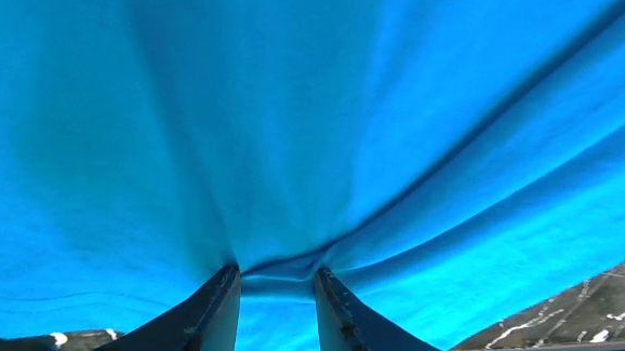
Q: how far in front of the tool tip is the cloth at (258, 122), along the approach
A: around 0.5 centimeters
